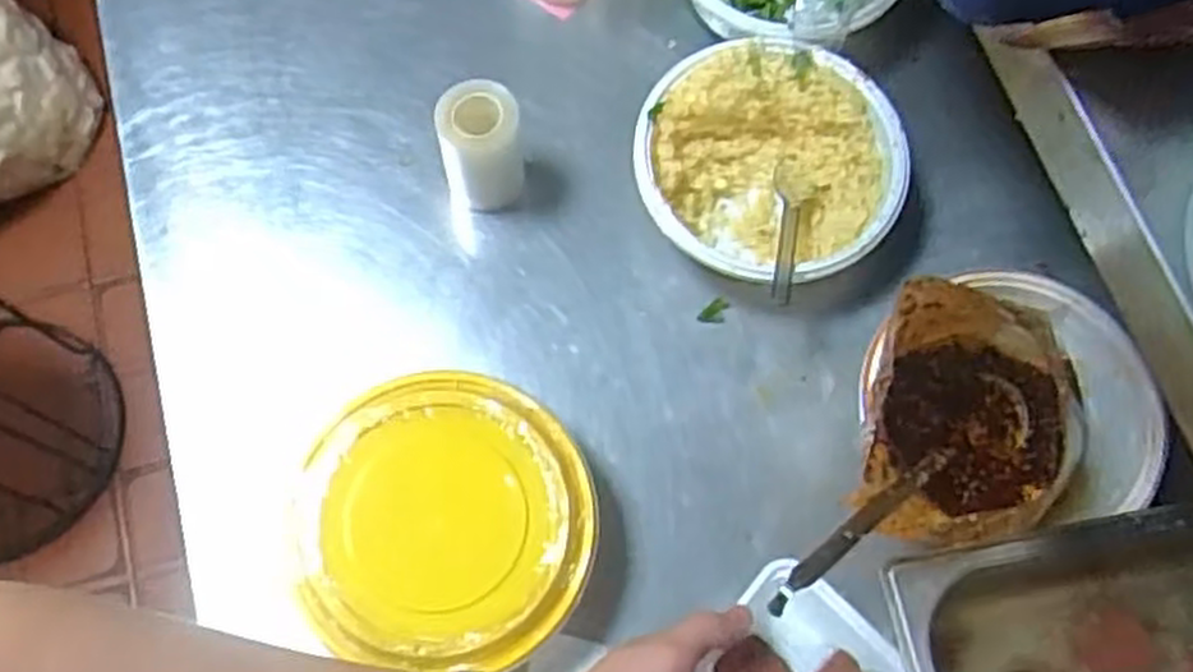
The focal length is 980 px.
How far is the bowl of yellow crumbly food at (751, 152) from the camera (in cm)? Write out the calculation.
Opposite edges: (631, 157), (911, 157)
Physical size: about 18.6 cm
Size in the image = 911 - 631 = 280 px
Depth = focal length * physical size / size in the image = 980 * 18.6 / 280 = 65.1 cm
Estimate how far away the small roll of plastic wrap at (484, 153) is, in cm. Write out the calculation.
Opposite edges: (469, 79), (495, 210)
Physical size: about 8.7 cm
Size in the image = sqrt((495 - 469)^2 + (210 - 79)^2) = 134 px
Depth = focal length * physical size / size in the image = 980 * 8.7 / 134 = 63.6 cm
